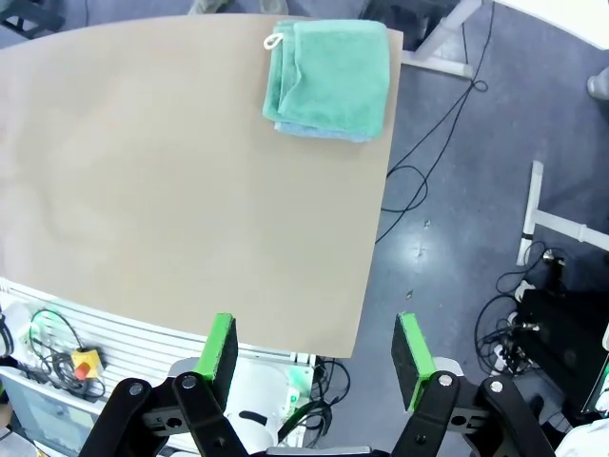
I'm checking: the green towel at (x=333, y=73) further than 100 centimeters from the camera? No.
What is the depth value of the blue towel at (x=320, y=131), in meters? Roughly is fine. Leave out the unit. 0.51
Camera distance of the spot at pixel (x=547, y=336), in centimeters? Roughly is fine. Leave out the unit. 115
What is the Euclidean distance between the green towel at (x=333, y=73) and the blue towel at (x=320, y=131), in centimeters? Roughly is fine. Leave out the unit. 9
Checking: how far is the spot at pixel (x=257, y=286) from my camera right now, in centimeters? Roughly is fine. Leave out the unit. 61
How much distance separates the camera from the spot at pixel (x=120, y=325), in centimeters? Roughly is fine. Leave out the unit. 81
